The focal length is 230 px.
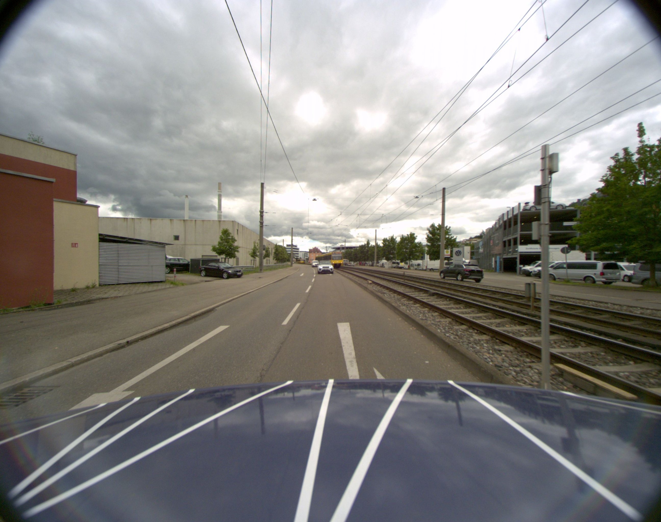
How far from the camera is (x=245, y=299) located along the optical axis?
35.7 ft

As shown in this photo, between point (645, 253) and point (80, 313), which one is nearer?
point (80, 313)

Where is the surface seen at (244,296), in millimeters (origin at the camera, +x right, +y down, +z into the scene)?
(-4318, 1607, 11509)

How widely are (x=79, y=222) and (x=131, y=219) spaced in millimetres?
28248

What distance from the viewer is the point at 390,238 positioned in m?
61.4

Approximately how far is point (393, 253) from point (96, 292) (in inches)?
2227

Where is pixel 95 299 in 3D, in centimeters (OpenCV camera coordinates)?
(-908, 139, 892)

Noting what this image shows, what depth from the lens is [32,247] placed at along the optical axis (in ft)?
23.2

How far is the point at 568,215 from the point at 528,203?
5.32 metres

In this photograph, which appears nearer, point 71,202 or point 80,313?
point 80,313

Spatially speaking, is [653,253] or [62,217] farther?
[653,253]

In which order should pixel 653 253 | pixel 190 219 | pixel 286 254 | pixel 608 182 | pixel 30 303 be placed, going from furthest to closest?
pixel 286 254
pixel 190 219
pixel 608 182
pixel 653 253
pixel 30 303

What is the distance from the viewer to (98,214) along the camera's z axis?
35.8 ft

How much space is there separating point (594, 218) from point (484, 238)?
1548 inches

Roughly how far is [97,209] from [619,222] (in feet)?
94.0

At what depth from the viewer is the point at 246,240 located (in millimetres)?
41047

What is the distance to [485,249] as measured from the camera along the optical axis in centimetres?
5114

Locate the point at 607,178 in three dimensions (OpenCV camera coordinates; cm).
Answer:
(1943, -599, 1636)

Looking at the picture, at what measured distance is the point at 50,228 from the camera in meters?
7.38

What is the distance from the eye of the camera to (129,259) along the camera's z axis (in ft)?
39.6

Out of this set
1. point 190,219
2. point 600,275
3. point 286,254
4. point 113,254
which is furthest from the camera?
point 286,254

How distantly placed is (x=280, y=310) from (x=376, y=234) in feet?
207

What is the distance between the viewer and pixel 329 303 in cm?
913
